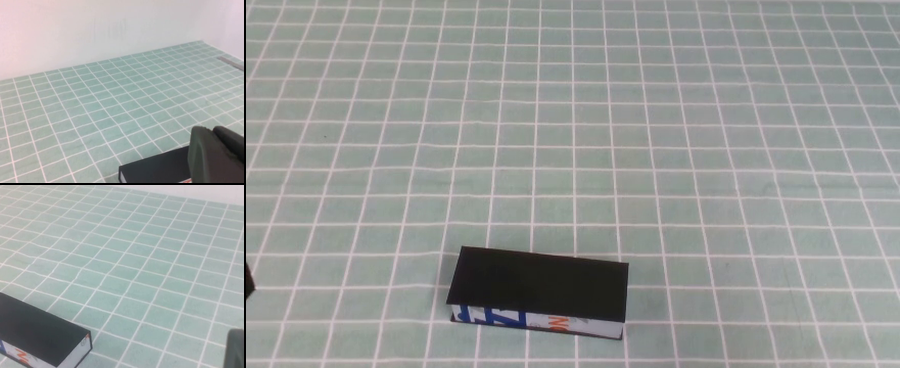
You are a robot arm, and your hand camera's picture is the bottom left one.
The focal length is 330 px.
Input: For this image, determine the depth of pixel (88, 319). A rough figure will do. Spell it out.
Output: four hundred ninety-three millimetres
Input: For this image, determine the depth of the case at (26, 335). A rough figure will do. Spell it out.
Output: four hundred fifteen millimetres
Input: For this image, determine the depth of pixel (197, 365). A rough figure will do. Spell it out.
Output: four hundred twenty-three millimetres
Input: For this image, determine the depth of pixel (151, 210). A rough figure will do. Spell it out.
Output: seven hundred fifty millimetres
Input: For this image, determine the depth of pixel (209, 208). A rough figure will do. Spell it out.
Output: seven hundred forty-nine millimetres
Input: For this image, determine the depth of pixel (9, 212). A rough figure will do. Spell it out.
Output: seven hundred sixty-two millimetres
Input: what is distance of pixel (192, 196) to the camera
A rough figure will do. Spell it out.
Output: seven hundred seventy-seven millimetres
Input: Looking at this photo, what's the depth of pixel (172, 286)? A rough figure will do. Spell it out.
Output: five hundred forty-five millimetres
